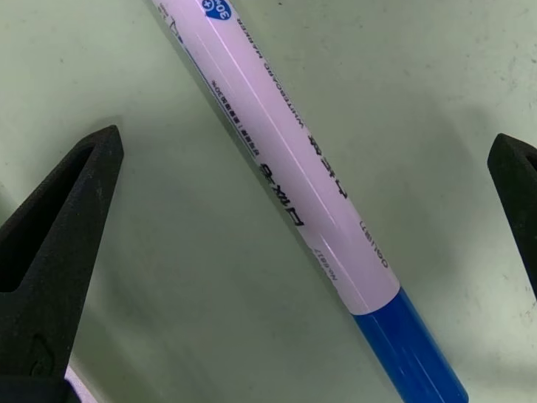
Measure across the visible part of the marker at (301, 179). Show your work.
Physical size ≈ 1.6 cm
Edge pixels: (275, 196), (329, 162)
Apparent size = √((329 - 275)² + (196 - 162)²) = 64 px
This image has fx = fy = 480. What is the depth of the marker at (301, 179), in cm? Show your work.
Depth = focal length · physical size / apparent size = 480 · 1.6 / 64 = 12.0 cm
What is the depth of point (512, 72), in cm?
13.8
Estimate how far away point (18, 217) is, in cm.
8.5
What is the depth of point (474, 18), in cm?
13.6
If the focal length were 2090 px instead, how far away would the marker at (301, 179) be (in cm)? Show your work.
Depth = focal length · physical size / apparent size = 2090 · 1.6 / 64 = 52.2 cm
